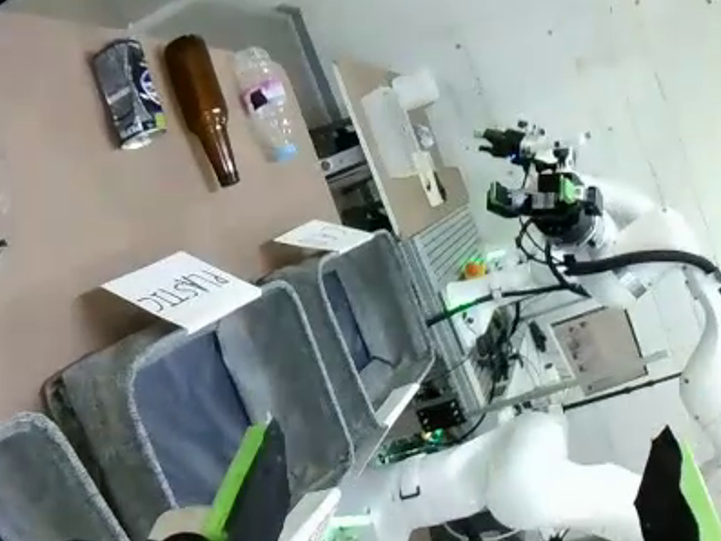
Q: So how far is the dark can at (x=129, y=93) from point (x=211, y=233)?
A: Approx. 199 mm.
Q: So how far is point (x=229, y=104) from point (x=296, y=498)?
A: Approx. 539 mm.
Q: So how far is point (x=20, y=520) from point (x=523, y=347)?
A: Approx. 2500 mm.
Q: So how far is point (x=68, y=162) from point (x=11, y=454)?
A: Approx. 297 mm.
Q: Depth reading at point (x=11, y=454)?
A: Approx. 395 mm.
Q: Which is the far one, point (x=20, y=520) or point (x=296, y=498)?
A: Point (x=296, y=498).
